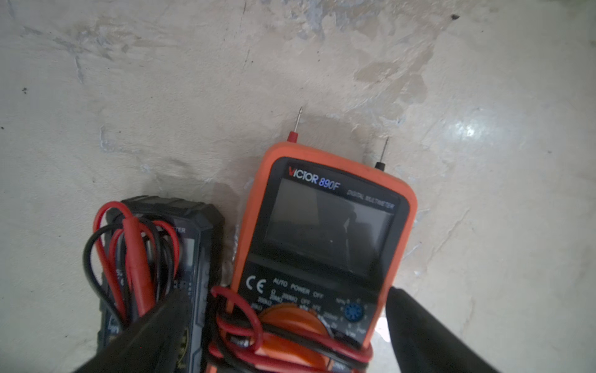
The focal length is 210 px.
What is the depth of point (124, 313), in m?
0.11
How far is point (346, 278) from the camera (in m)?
0.10
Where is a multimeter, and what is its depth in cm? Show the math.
Location: (327, 222)
Opposite edges: (243, 215), (397, 269)
Apparent span = sqrt((397 - 243)**2 + (269 - 215)**2) = 163 px
Real span ~ 7.9 cm
Depth = focal length * real span / apparent span = 210 * 7.9 / 163 = 10.2 cm
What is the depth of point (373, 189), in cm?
10.0
